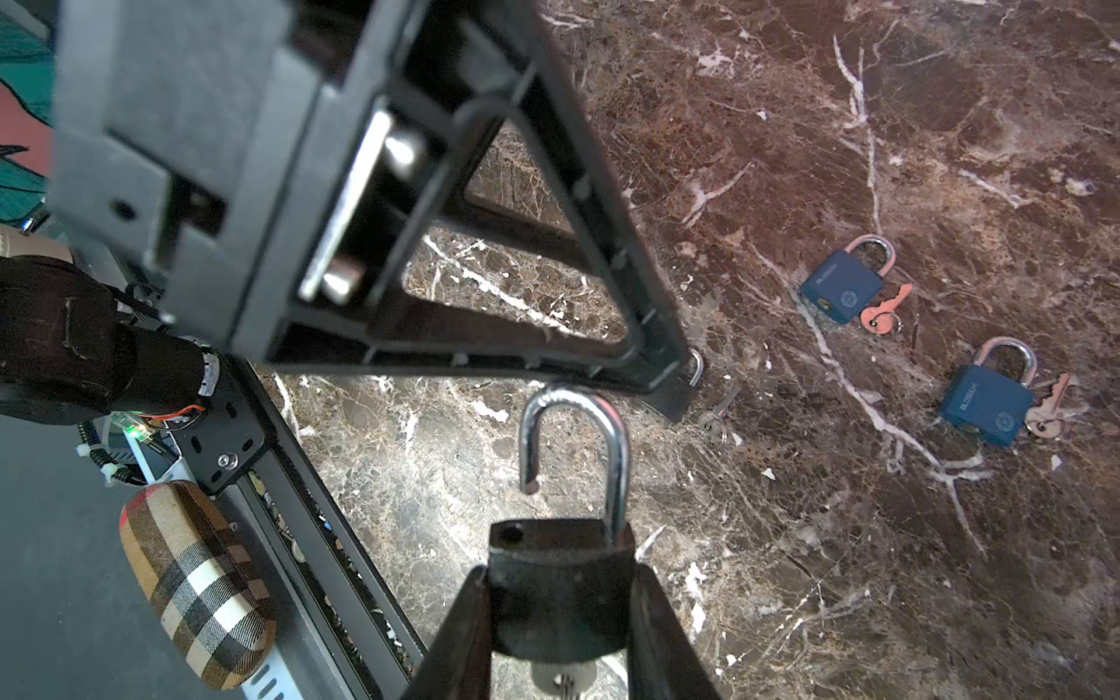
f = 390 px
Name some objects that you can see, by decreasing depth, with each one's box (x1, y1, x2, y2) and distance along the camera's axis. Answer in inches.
- metal key: [698, 384, 740, 444], 10.9 in
- plaid fabric case: [120, 481, 275, 690], 10.7 in
- metal key: [860, 284, 913, 335], 10.6 in
- blue padlock: [800, 235, 896, 325], 10.5 in
- blue padlock: [940, 337, 1038, 447], 9.4 in

